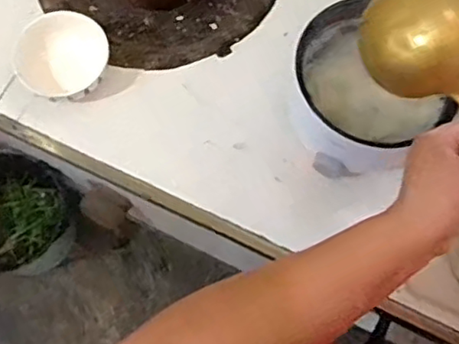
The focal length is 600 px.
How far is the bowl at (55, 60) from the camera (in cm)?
75.1
